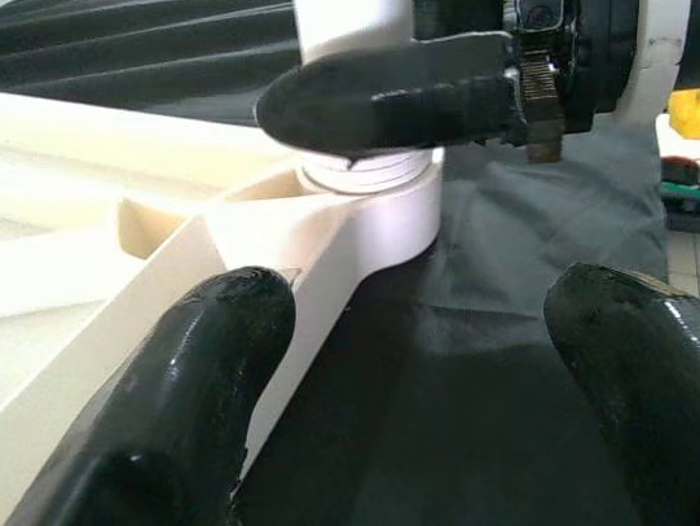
farthest of the spot at pixel (325,214) and the spot at pixel (300,145)	The spot at pixel (325,214).
the spot at pixel (421,480) range from camera	15.7 cm.
farther from lens, the spot at pixel (496,306) or the spot at pixel (399,489)	The spot at pixel (496,306).
deeper of the spot at pixel (381,468) and the spot at pixel (434,49)	The spot at pixel (381,468).
